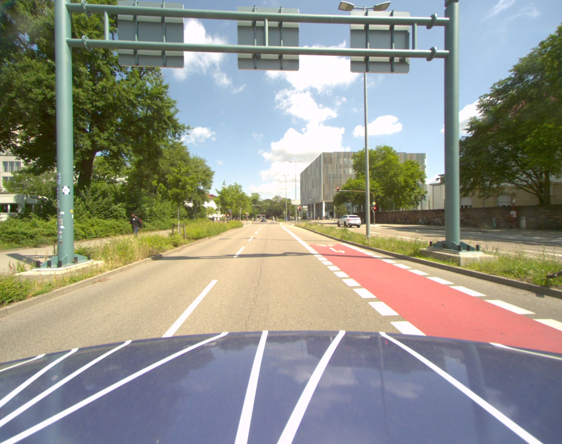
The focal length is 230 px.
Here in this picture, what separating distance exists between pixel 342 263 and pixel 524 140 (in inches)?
950

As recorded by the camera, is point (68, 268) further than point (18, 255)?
No

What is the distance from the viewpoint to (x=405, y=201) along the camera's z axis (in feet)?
155

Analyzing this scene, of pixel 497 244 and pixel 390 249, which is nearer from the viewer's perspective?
pixel 390 249

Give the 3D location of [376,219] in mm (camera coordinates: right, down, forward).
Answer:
(18796, -422, 46835)

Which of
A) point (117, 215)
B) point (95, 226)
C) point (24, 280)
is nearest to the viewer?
point (24, 280)

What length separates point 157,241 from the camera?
10032mm

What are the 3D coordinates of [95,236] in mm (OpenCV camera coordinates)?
(-11615, 886, 13401)

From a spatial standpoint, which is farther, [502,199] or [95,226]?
[502,199]

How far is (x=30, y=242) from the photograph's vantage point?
32.2ft

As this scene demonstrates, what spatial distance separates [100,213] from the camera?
1493 cm

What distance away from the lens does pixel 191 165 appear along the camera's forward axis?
31.9 m

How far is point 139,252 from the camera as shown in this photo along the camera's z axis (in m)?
8.19

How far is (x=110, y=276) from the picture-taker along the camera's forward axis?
6.04 meters

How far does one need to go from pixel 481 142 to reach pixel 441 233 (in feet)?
32.3

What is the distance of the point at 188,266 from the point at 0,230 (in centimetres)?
1001

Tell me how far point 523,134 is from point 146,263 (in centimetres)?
2887

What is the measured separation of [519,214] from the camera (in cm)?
2424

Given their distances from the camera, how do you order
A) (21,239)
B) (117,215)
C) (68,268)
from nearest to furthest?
(68,268), (21,239), (117,215)

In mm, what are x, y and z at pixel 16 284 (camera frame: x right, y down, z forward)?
(-5268, 1247, 4189)

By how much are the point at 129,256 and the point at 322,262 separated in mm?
6575

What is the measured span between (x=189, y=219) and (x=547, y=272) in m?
34.1

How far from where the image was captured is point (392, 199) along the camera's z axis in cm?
5523
